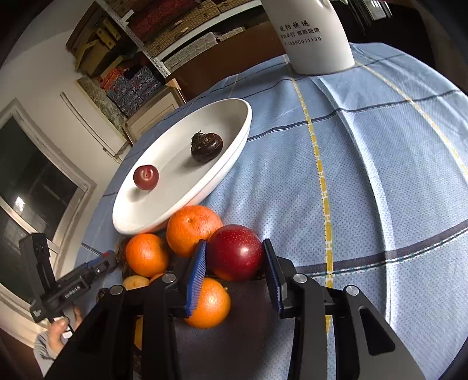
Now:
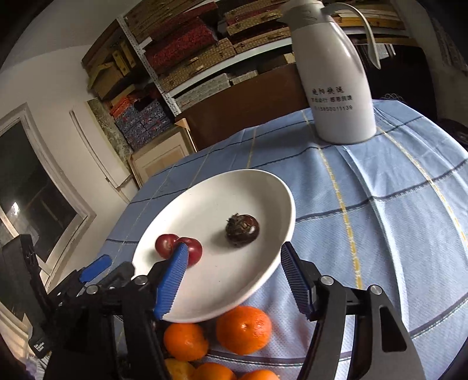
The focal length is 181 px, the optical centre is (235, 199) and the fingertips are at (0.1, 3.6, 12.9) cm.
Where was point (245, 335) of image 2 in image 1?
[187, 229]
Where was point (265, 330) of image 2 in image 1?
[211, 225]
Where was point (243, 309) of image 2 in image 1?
[189, 207]
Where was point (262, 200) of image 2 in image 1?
[228, 122]
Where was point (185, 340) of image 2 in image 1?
[140, 249]
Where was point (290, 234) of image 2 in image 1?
[243, 133]
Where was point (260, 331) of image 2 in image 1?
[205, 226]
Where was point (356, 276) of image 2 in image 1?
[319, 177]
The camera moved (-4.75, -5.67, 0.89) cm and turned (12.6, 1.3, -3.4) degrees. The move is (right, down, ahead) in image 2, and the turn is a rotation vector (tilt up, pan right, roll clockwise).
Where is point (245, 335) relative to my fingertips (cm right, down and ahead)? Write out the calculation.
In image 1: (187, 229)
Lens distortion: large, but it mostly cancels out here
Corrected for the turn = (187, 229) rotated by (-12.6, -1.3, 3.4) degrees = (176, 269)
Parallax in x = 176 − 245 = -69 px
Pixels from centre = 176 − 235 = -59 px
Depth = (focal length × move right − pixels from centre × move ahead) ÷ parallax = (181 × (-4.75) − (-59) × 0.89) ÷ (-69) = (-859.75 − (-52.51)) ÷ (-69) = -807.24 ÷ (-69) = 11.7 cm
Right of the camera ≈ 0.8 cm
Down from the camera ≈ 11.2 cm
Offset = (right, down, depth) − fingertips = (0.8, 11.2, 11.7) − (0.1, 3.6, 12.9) = (0.7, 7.6, -1.2) cm
Would the fingertips close on that exact spot? no
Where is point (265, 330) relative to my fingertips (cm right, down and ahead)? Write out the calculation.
In image 1: (211, 225)
Lens distortion: too large to triangulate
Depth ≈ 11.4 cm
Right of the camera ≈ 2.4 cm
Down from the camera ≈ 10.5 cm
Offset = (right, down, depth) − fingertips = (2.4, 10.5, 11.4) − (0.1, 3.6, 12.9) = (2.3, 6.9, -1.5) cm
Would the fingertips close on that exact spot? no
